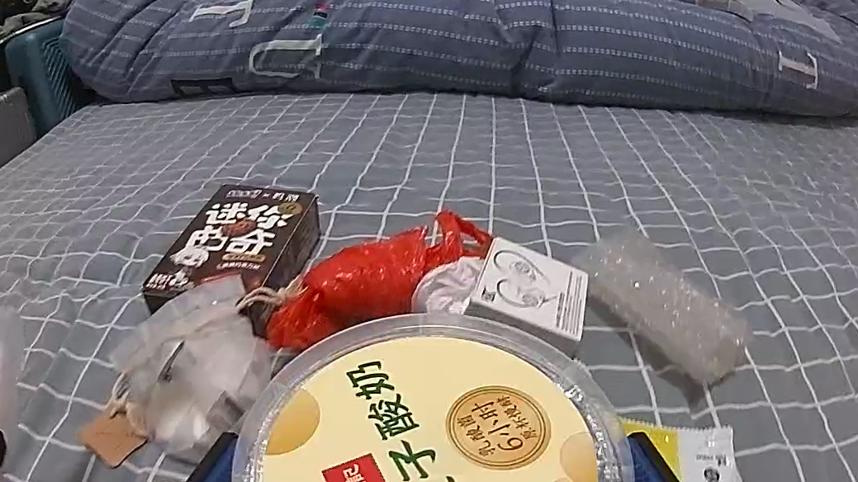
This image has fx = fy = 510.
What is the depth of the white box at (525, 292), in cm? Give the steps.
True size ≈ 7.0 cm
Opposite edges: (480, 274), (583, 315)
Size in pixels = sqrt((583 - 480)^2 + (315 - 274)^2) = 111 px
Depth = focal length * true size / size in pixels = 510 * 7.0 / 111 = 32.2 cm
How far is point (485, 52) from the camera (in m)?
0.762
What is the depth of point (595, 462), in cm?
10.1
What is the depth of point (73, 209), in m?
0.528
